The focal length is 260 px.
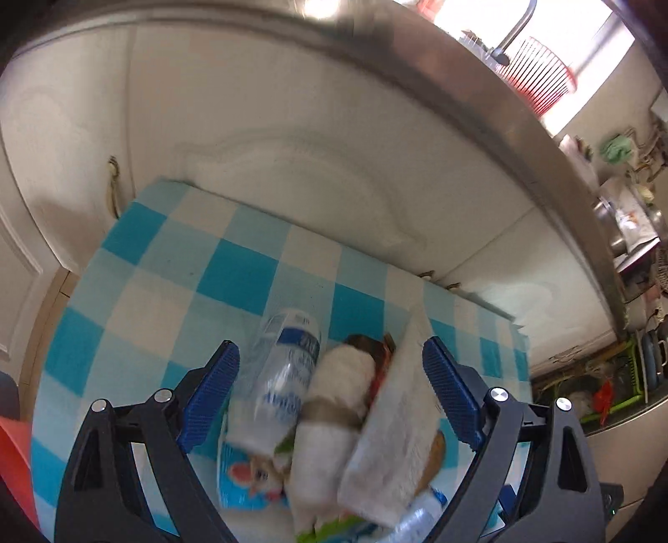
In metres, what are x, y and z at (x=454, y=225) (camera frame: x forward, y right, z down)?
(0.237, 0.127, -0.049)

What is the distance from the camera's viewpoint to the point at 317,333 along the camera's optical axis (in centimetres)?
16.5

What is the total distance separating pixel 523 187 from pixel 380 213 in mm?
147

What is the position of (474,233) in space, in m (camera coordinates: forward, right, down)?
(0.241, 0.155, -0.043)

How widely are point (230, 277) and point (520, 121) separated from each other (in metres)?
0.250

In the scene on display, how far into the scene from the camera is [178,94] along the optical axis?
0.141m

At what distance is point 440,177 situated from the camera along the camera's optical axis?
0.194m

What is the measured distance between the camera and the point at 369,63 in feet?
0.405

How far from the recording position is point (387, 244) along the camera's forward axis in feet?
0.892

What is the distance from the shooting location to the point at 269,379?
0.126 m

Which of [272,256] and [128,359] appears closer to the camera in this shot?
[128,359]

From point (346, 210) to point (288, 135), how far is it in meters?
0.092

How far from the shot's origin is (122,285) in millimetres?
147

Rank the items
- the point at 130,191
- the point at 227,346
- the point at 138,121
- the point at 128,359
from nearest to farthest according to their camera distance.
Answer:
the point at 227,346 → the point at 128,359 → the point at 138,121 → the point at 130,191

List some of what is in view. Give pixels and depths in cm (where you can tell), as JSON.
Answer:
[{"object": "clear plastic bottle", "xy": [284, 368]}, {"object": "blue snack wrapper", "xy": [246, 480], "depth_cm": 11.0}, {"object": "flat white packet", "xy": [397, 426]}, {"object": "white paper-wrapped roll", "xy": [334, 401], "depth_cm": 12.6}, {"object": "tabletop", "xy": [138, 267], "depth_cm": 16.0}]

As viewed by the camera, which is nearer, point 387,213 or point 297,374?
point 297,374

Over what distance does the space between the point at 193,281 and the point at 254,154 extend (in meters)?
0.115

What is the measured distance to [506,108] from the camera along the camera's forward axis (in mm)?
112
